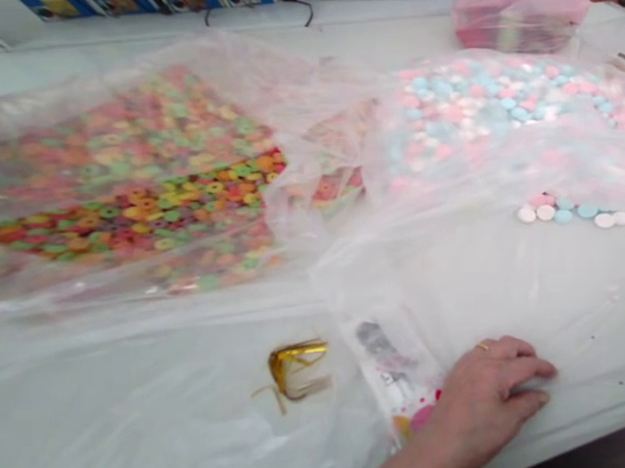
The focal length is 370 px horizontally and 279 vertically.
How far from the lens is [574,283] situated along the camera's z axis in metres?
0.366

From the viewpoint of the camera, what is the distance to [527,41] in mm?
594

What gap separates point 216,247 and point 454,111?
371 millimetres

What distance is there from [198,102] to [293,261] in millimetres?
311

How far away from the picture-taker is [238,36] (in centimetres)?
47.4

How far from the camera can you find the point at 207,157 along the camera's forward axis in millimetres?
558

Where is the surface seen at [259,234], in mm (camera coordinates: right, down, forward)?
(-56, -2, 540)

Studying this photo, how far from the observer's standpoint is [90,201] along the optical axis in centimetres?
58.0

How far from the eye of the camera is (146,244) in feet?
1.828

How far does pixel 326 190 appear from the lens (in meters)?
0.521

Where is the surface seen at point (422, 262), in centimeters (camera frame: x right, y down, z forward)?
(12.0, 5.0, 44.5)

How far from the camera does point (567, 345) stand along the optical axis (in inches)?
13.48

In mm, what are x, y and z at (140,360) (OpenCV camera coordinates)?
(-129, 140, 468)

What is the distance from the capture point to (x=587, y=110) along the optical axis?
1.379 ft
